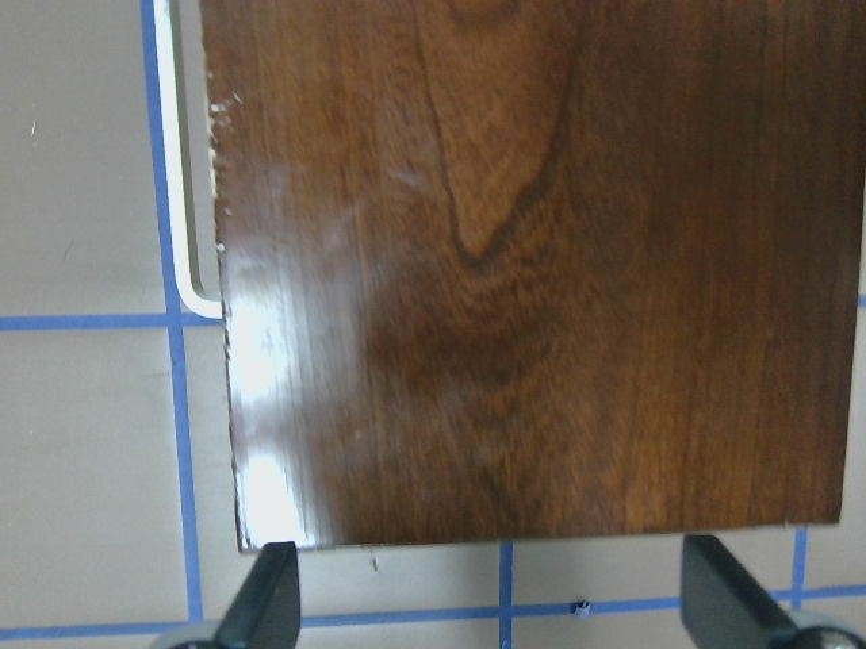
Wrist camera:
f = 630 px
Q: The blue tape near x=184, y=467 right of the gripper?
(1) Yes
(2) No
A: 2
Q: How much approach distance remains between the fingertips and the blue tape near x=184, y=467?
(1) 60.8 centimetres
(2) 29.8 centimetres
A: 2
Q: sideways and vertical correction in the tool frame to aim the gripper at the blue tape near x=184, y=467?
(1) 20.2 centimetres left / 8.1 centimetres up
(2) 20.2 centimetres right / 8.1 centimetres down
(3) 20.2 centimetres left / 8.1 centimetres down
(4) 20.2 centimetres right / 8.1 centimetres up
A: 3
